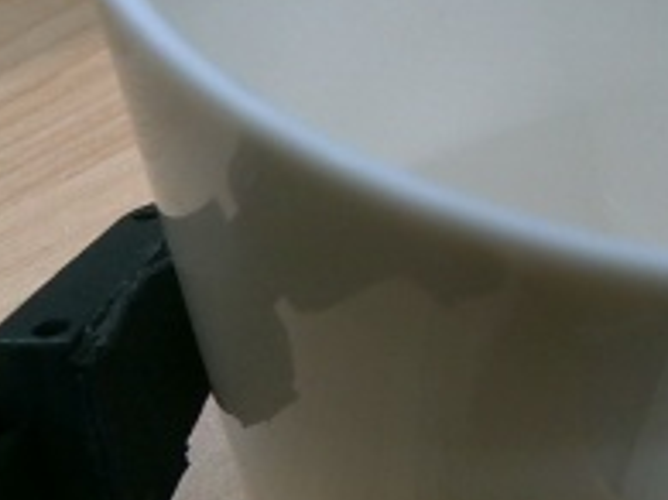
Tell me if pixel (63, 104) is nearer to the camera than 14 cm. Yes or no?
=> No
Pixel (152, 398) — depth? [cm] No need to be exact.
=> 8
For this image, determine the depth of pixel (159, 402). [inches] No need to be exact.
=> 3
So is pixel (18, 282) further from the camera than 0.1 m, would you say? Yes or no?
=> Yes
